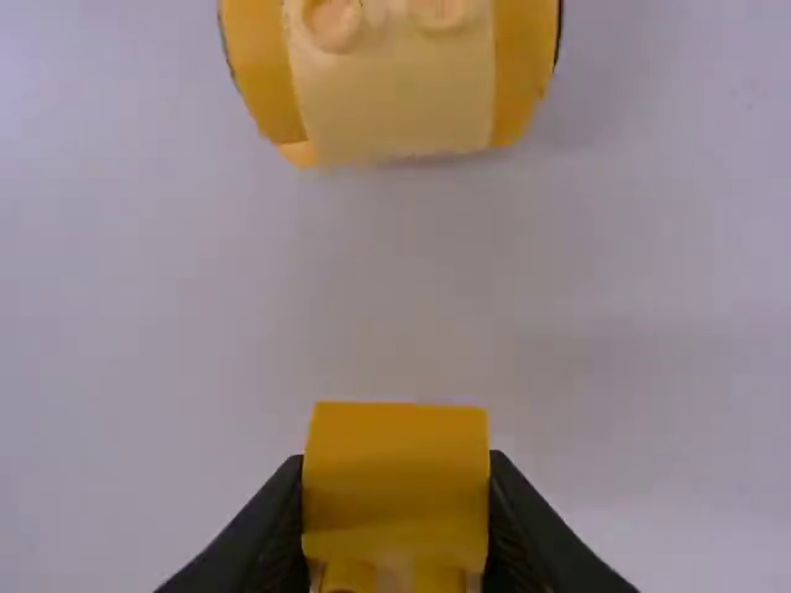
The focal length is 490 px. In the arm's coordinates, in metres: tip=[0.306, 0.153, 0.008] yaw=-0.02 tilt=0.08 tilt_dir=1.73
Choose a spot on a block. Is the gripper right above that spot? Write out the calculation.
Block: at (397, 482)
Where the gripper would land: (400, 480)
Offset right in the image: about 0.000 m
Offset up in the image: about 0.010 m
Image right, in the arm's axes = (cos(yaw), sin(yaw)) = (cos(-0.02), sin(-0.02)) = (1.000, -0.020)
Image up, in the arm's axes = (-sin(yaw), cos(yaw)) = (0.020, 1.000)
Move = offset right * image right + offset up * image up = 0.000 * (1.000, -0.020) + 0.010 * (0.020, 1.000) = (0.000, 0.010) m
Target = tip + move = (0.306, 0.153) + (0.000, 0.010) = (0.306, 0.163) m
Length of the move = sqrt(0.000^2 + 0.010^2) = 0.010 m
Lined up (within 0.02 m)? 0.010 < 0.02, so yes
